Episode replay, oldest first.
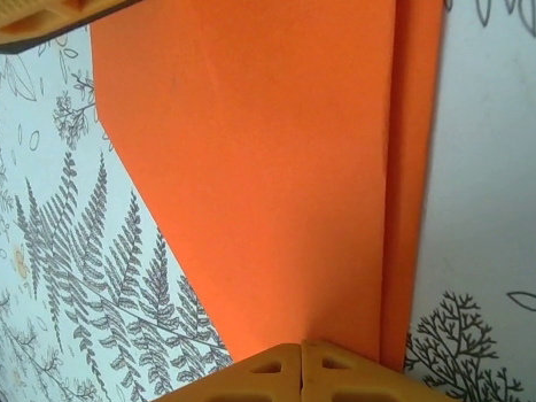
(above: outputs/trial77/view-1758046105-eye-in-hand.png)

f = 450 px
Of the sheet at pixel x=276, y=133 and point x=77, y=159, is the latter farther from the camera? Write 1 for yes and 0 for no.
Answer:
1
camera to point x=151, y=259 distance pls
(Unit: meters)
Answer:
Measured from the camera, point x=151, y=259 is 0.132 m away.
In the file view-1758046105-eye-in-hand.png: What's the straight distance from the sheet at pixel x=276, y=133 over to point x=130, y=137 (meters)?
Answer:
The sheet at pixel x=276, y=133 and point x=130, y=137 sit about 0.055 m from each other.
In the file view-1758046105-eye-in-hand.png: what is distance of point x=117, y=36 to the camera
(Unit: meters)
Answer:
The camera is separated from point x=117, y=36 by 0.117 m.
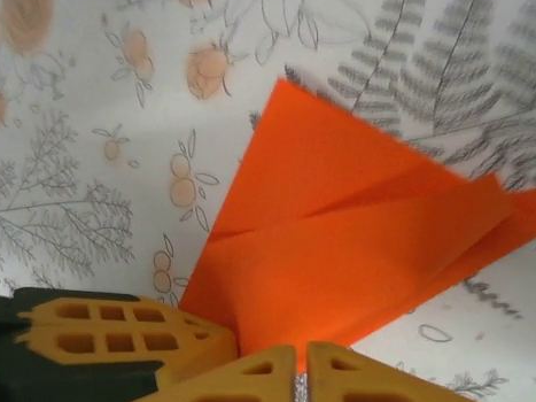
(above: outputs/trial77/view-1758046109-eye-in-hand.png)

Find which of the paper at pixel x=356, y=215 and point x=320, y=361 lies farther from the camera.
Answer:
From the camera's viewpoint, the farther of the paper at pixel x=356, y=215 and point x=320, y=361 is the paper at pixel x=356, y=215.
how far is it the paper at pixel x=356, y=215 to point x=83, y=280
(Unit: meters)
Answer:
The straight-line distance between the paper at pixel x=356, y=215 and point x=83, y=280 is 0.136 m.
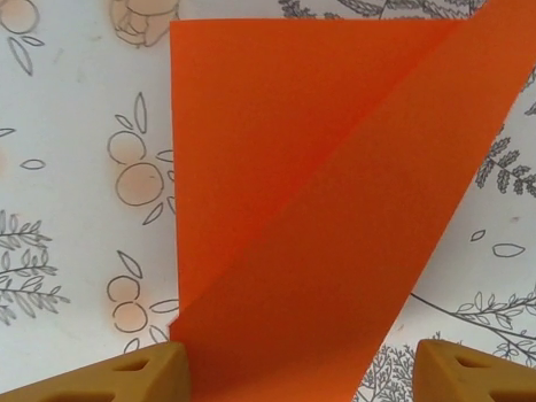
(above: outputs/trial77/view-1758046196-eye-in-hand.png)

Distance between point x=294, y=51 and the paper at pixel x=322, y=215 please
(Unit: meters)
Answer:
Between point x=294, y=51 and the paper at pixel x=322, y=215, the distance is 0.039 m.
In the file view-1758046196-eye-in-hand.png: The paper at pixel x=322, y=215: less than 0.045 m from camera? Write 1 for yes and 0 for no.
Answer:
0
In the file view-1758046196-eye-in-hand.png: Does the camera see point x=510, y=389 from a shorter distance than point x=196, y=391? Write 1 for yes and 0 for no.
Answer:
1
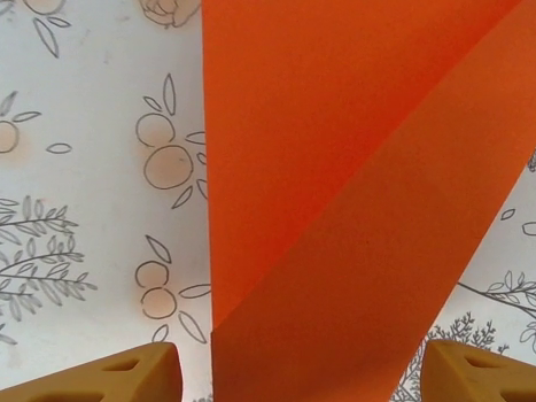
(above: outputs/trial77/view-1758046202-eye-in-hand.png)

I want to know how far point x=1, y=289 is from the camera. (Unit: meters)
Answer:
The distance between the lens and point x=1, y=289 is 0.126 m.
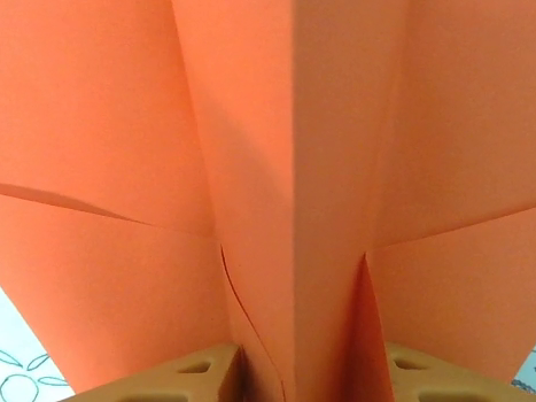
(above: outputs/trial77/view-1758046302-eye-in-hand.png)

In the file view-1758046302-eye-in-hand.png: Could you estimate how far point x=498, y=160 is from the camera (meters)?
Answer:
In camera coordinates, point x=498, y=160 has a depth of 0.078 m.
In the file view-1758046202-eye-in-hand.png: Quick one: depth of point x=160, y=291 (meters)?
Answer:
Point x=160, y=291 is at a depth of 0.124 m.
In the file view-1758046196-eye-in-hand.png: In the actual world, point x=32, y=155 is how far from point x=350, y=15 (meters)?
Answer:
As the crow flies, point x=32, y=155 to point x=350, y=15 is 0.090 m.
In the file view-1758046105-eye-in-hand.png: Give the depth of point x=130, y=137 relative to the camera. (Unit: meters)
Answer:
The distance between the lens and point x=130, y=137 is 0.124 m.
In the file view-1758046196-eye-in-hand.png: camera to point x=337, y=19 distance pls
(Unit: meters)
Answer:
Measured from the camera, point x=337, y=19 is 0.103 m away.
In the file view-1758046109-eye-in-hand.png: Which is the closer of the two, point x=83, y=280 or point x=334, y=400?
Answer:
Depth-wise, of point x=83, y=280 and point x=334, y=400, the nearer is point x=334, y=400.
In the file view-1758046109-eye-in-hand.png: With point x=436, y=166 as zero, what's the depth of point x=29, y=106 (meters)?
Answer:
The additional distance from the camera to point x=29, y=106, beyond point x=436, y=166, is 0.103 m.
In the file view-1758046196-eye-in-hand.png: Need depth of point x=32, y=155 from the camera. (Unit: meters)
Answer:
Point x=32, y=155 appears at a camera distance of 0.122 m.
